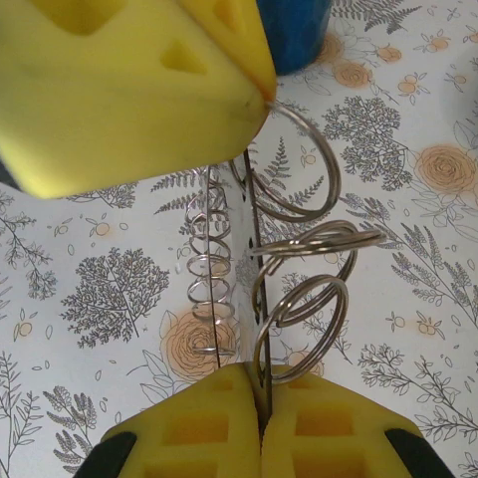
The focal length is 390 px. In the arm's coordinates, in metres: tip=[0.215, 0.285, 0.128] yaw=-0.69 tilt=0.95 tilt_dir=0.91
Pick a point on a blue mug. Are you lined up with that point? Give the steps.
Blue mug: pixel (295, 24)
Where the gripper would land if lowered vertically: (266, 423)
Error right in the picture ~ 0.027 m
Error up in the picture ~ 0.243 m
Picture right, in the arm's axes = (cos(yaw), sin(yaw)) = (cos(-0.69), sin(-0.69)) = (0.771, -0.637)
Picture up, in the arm's axes = (-sin(yaw), cos(yaw)) = (0.637, 0.771)
Move = error right * picture right + error up * picture up = 0.027 * (0.771, -0.637) + 0.243 * (0.637, 0.771) = (0.176, 0.170) m
Goal = tip + move = (0.215, 0.285) + (0.176, 0.170) = (0.391, 0.455) m
Distance to move = sqrt(0.176**2 + 0.170**2) = 0.245 m
Lined up (within 0.02 m)? 0.245 >= 0.02, so no
